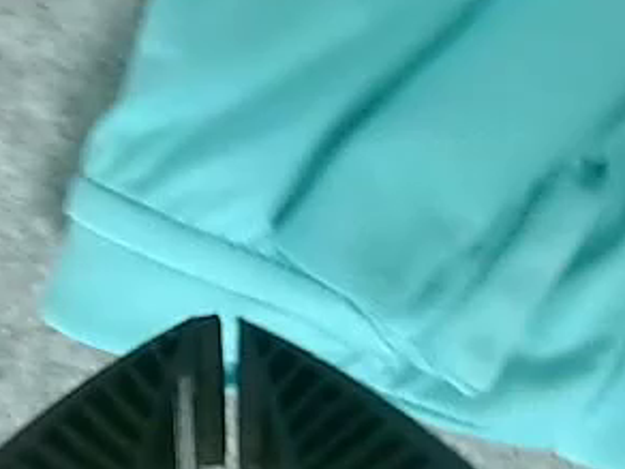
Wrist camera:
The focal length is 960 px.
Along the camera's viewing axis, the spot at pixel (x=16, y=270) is twenty-one centimetres out.
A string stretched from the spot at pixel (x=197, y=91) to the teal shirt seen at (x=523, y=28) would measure six centimetres.
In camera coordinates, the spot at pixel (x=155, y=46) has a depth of nineteen centimetres.
